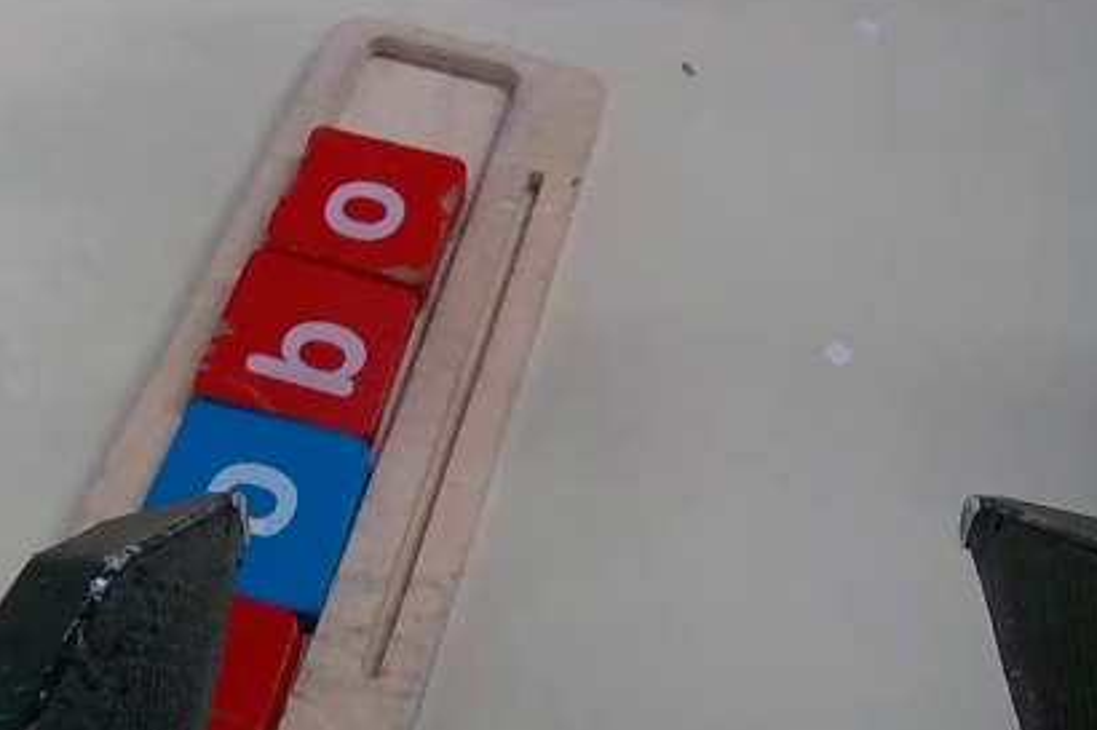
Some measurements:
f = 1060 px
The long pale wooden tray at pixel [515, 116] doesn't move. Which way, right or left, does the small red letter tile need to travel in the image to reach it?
right
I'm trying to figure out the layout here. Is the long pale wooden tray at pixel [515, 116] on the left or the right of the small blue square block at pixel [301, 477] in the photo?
right
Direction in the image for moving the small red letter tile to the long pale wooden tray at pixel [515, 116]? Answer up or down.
up
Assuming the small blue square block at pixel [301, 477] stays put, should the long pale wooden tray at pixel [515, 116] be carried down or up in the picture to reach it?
down
